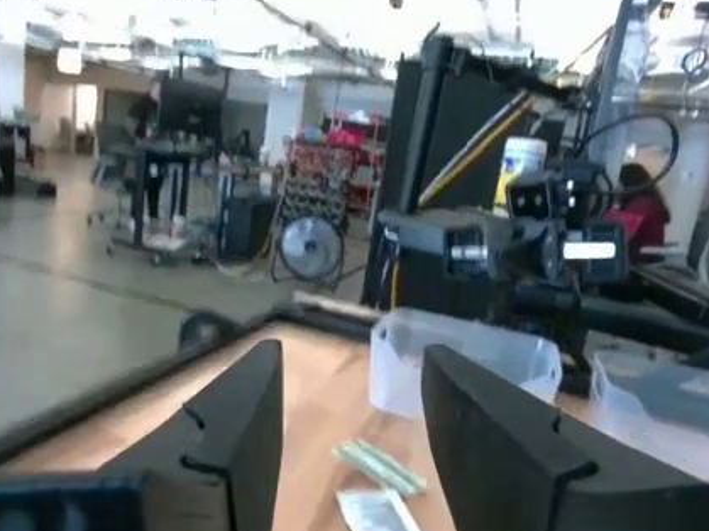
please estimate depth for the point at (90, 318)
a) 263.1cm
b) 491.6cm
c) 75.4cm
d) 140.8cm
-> a)
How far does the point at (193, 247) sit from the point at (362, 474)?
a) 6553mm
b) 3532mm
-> b)
